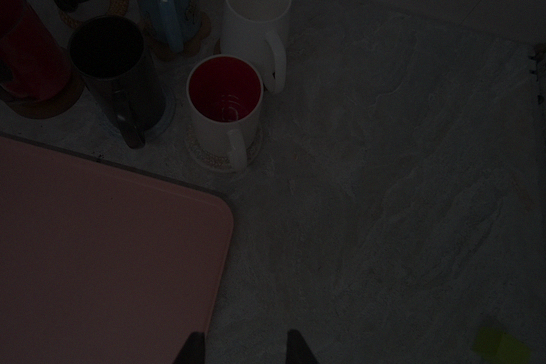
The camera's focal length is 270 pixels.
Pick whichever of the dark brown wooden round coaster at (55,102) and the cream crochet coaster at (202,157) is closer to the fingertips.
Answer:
The cream crochet coaster.
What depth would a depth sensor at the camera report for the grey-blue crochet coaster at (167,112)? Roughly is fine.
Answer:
373 mm.
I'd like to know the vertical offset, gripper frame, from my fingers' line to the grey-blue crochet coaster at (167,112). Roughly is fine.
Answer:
16 mm up.
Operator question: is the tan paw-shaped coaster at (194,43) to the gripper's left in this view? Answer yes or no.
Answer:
Yes.
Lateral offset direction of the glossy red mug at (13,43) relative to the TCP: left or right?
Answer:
Left.
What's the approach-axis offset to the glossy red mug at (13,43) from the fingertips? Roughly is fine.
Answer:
262 mm.
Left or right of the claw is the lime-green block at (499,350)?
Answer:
Right.
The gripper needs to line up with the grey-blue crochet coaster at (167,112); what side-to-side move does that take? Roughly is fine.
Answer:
97 mm left.
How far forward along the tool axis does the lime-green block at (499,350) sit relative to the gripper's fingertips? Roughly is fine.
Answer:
117 mm.
